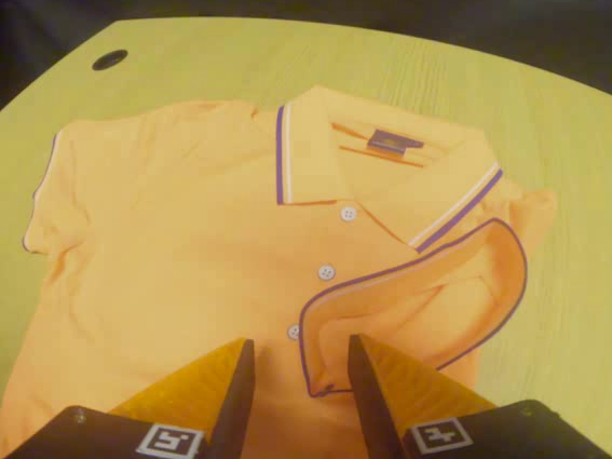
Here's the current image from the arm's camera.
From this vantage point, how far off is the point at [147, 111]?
287mm.

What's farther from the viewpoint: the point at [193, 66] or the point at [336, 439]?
The point at [193, 66].

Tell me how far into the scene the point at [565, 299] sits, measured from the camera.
174mm.

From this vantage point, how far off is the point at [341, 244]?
207mm.

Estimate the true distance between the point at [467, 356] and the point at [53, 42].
915mm.

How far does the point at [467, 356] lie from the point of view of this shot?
160mm.

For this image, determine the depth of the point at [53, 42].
510mm.

